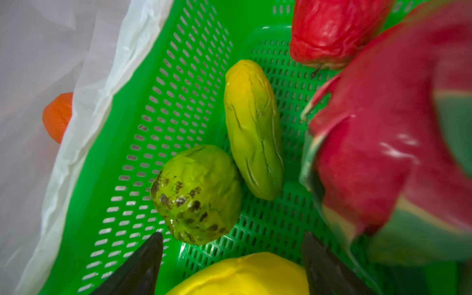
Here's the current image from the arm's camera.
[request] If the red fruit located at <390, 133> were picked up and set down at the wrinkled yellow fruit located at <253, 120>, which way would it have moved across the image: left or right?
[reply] left
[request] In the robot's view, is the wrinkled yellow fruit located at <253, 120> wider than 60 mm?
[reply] no
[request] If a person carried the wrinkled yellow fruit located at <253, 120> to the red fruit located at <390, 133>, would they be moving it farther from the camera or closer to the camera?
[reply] closer
